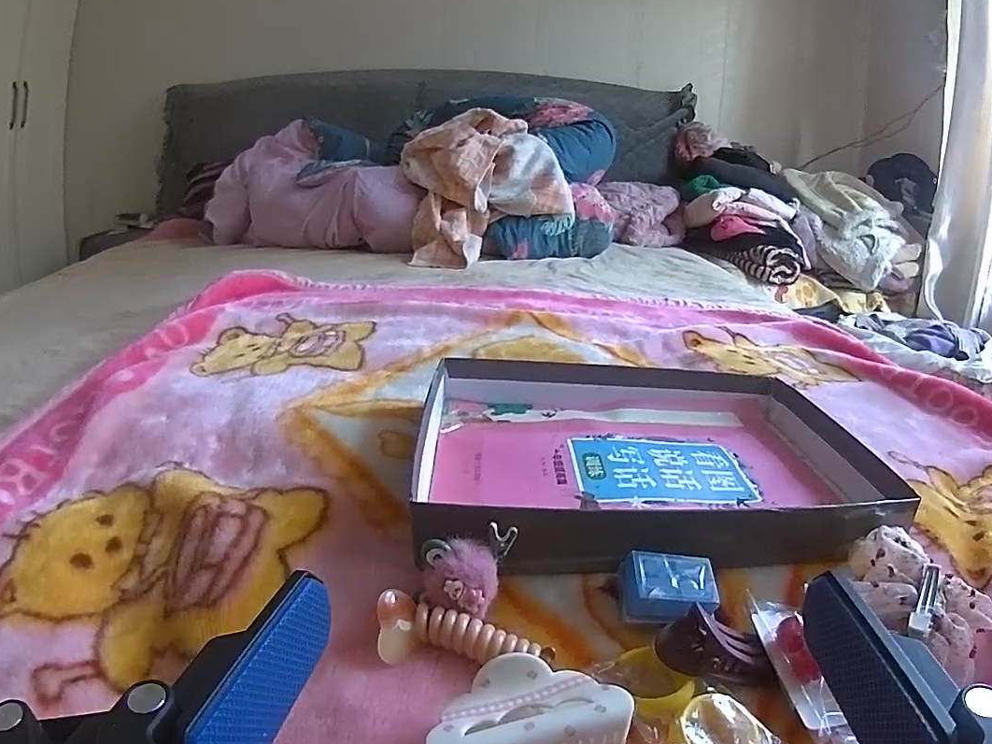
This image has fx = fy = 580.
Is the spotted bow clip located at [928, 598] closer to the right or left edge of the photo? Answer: Right
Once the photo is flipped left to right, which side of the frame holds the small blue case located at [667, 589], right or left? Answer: Left
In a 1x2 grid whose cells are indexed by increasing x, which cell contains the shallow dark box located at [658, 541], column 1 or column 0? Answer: Column 1
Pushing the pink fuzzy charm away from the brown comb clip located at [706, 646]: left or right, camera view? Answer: Left
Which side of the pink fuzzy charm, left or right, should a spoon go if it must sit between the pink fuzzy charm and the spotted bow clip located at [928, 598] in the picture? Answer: Right
